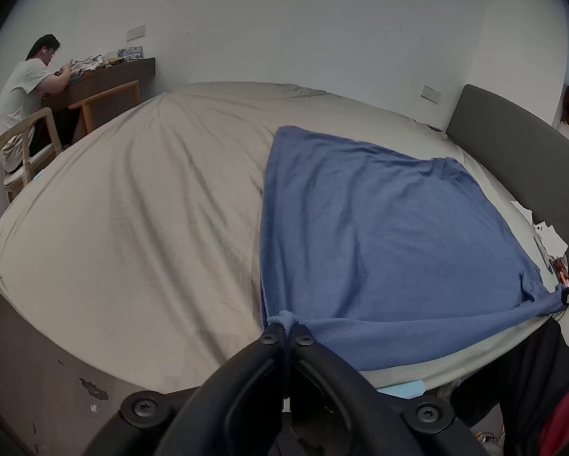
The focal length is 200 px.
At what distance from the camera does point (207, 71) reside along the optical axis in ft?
3.424

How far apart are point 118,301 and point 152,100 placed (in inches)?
39.25

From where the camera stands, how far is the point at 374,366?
0.129 metres

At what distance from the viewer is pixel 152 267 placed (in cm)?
18.5

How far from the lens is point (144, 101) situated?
3.706 feet

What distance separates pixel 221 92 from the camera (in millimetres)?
795

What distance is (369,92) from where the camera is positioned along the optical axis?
1117 mm

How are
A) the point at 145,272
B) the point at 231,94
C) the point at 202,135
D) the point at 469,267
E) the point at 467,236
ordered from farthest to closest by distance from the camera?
the point at 231,94, the point at 202,135, the point at 467,236, the point at 469,267, the point at 145,272

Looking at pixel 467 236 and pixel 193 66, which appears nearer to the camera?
pixel 467 236

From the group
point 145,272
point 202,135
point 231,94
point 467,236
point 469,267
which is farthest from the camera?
point 231,94

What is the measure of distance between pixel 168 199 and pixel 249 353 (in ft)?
0.805

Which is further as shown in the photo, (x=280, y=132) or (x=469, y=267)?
(x=280, y=132)

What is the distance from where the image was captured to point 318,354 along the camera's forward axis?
0.072m

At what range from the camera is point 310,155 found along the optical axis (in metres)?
0.366

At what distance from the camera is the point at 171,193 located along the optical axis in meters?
0.257

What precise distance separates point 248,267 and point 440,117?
71.45 inches

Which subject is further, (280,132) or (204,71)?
(204,71)

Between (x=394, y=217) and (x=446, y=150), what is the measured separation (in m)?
0.870

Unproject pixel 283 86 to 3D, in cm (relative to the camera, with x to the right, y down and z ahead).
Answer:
(-1.4, -85.4, 104.9)

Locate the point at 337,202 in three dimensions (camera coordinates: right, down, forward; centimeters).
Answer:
(7.5, -3.7, 28.1)

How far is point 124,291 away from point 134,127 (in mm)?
529

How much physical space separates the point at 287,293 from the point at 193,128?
45.9cm

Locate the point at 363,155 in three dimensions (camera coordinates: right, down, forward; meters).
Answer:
(0.176, -0.164, 0.416)
